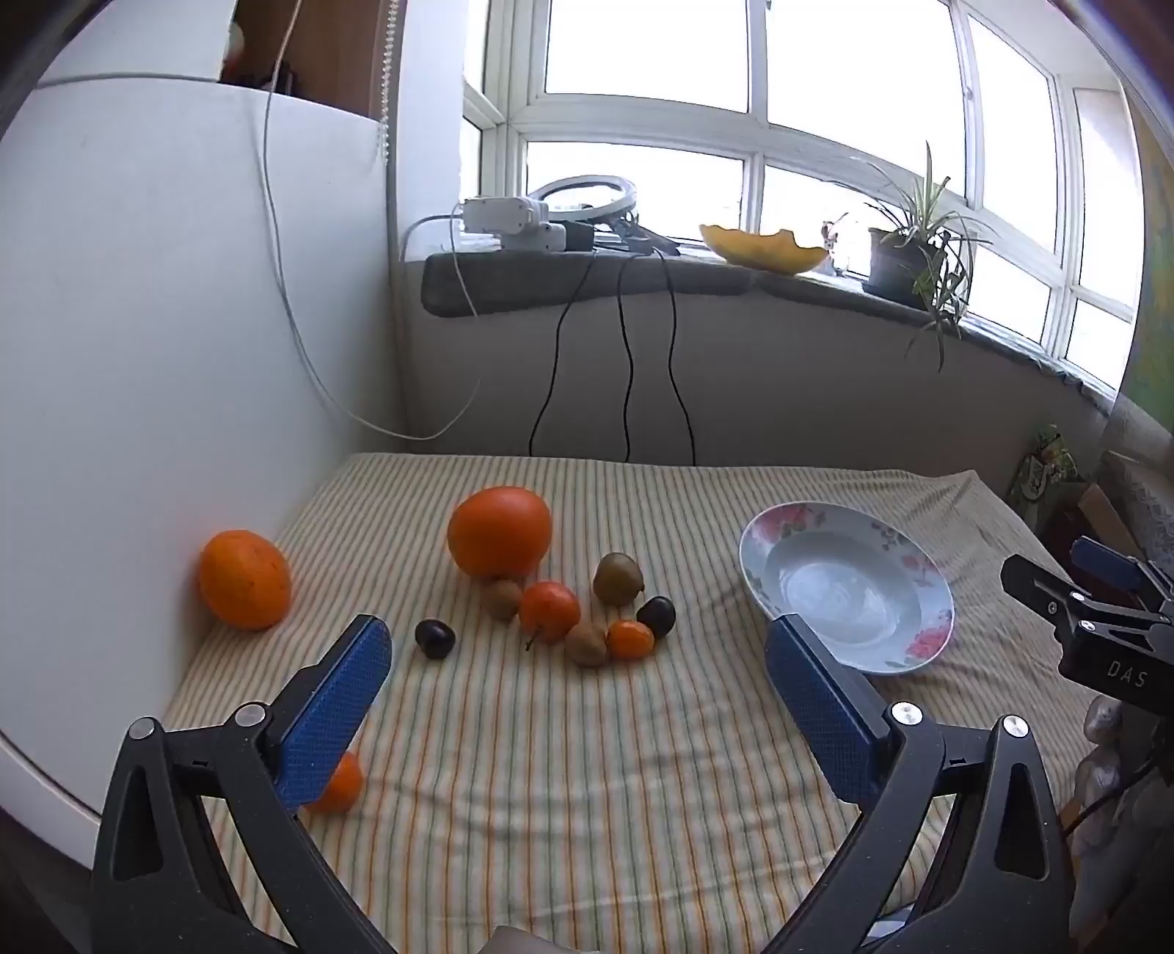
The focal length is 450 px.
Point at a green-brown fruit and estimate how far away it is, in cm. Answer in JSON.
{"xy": [617, 584], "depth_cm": 28.7}
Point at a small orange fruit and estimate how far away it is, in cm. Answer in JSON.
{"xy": [344, 787], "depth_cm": 15.5}
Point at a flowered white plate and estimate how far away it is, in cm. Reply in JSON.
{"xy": [862, 584], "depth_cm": 29.7}
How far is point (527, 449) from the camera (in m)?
0.618
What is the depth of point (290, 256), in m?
0.306
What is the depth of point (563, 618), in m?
0.259
